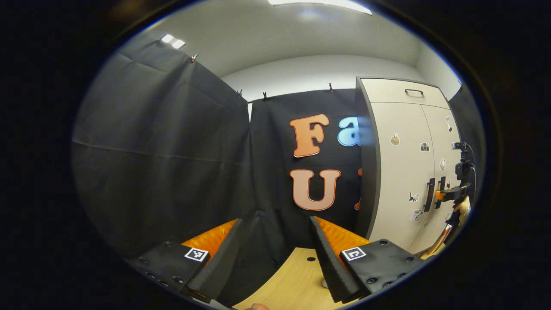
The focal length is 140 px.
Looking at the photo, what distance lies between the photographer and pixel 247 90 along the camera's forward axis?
1.99m

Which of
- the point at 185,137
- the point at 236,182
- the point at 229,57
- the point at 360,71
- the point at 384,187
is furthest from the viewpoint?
the point at 229,57

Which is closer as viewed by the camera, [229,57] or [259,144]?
[259,144]

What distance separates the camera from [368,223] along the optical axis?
0.38 m

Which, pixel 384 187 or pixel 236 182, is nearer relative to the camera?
pixel 384 187

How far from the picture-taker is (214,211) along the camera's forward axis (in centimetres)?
58.8

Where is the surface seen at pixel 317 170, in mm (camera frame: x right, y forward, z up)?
(283, 888, -104)

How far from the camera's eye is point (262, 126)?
1083 millimetres

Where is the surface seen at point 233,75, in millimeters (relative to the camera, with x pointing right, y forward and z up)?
(-839, 2216, 1822)

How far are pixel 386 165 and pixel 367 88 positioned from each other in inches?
14.34

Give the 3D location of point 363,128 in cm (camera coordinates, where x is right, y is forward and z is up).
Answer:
(43.2, 56.2, 15.8)

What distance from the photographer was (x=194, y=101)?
549mm

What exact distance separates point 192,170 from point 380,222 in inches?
31.31

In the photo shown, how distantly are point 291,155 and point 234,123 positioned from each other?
0.47 metres

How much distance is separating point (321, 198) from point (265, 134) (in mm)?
680

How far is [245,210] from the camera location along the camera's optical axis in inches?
33.17

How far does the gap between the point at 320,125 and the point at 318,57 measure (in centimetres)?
172.7

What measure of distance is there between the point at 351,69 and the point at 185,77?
1.99 m

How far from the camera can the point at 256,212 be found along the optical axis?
95.2cm

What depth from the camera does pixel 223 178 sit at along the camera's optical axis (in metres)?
0.72

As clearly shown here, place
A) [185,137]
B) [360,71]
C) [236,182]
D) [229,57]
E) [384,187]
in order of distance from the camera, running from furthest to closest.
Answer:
[229,57], [360,71], [236,182], [185,137], [384,187]

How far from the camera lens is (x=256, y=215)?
93.5 cm

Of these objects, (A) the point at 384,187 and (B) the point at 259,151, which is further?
(B) the point at 259,151
